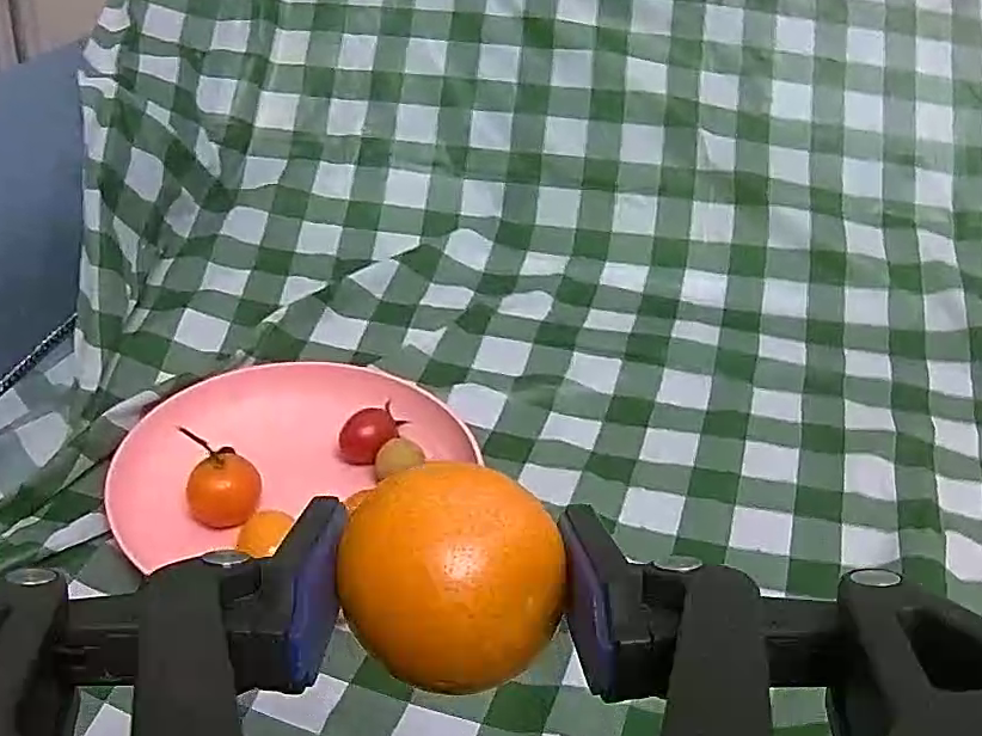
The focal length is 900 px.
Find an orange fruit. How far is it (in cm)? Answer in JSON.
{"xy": [453, 566], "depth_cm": 11.5}
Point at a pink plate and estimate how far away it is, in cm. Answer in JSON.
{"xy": [281, 416], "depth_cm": 51.9}
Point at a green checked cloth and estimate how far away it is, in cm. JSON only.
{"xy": [838, 161], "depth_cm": 65.5}
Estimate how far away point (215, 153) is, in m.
0.69
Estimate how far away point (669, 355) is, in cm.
58.4
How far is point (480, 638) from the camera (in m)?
0.11
